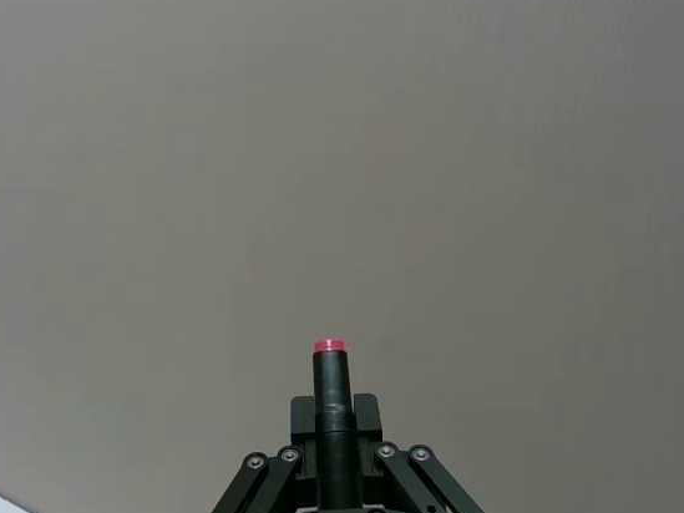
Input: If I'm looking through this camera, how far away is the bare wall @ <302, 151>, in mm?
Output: The camera is 217 mm from the bare wall @ <302, 151>.
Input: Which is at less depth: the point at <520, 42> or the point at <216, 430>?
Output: The closer one is the point at <520, 42>.
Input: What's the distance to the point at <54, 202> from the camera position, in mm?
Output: Around 304 mm.
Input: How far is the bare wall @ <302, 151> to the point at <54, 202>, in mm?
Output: Best guess: 187 mm.
